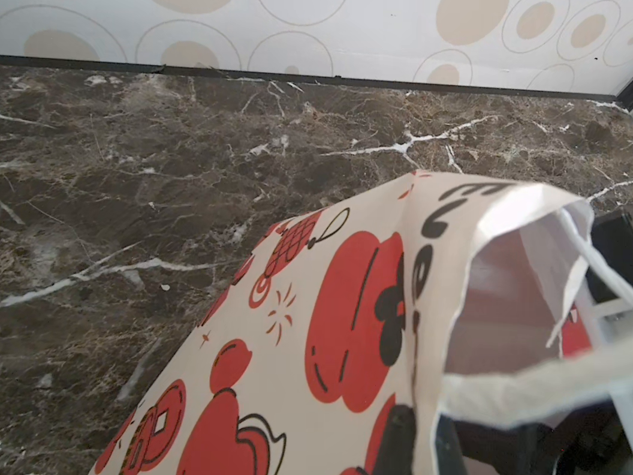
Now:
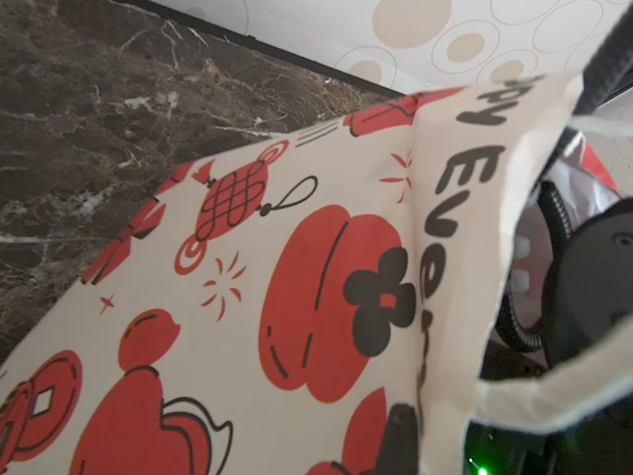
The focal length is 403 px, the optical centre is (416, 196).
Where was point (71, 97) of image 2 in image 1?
[214, 156]
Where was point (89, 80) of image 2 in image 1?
[223, 141]
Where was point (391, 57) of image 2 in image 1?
[463, 55]
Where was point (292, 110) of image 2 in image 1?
[381, 126]
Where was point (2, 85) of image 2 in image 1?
[169, 159]
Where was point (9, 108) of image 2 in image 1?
[176, 174]
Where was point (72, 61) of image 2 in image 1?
[211, 130]
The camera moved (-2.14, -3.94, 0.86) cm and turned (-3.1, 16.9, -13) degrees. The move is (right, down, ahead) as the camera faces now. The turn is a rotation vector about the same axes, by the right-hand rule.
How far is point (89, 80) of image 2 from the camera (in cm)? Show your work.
In image 1: (223, 141)
Lens distortion: small, but non-square pixels can throw off triangulation
Depth by eye: about 31.6 cm
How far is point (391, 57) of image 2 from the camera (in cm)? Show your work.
In image 1: (463, 55)
Lens distortion: small, but non-square pixels can throw off triangulation
Depth by eye: about 57.3 cm
